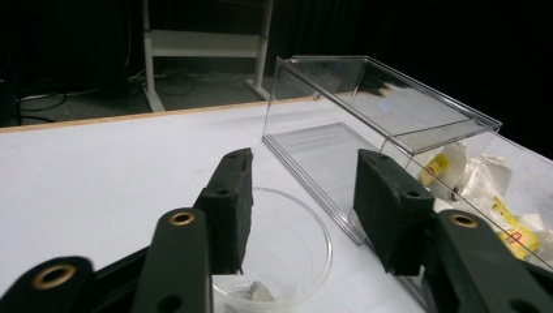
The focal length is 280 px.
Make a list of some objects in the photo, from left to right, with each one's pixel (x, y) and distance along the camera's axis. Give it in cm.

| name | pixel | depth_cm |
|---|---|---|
| white metal table frame | [155, 42] | 146.6 |
| small white crumpled piece | [258, 291] | 20.7 |
| clear plastic cup | [288, 254] | 24.2 |
| clear acrylic box | [322, 110] | 26.7 |
| crumpled white yellow wrapper | [479, 196] | 25.1 |

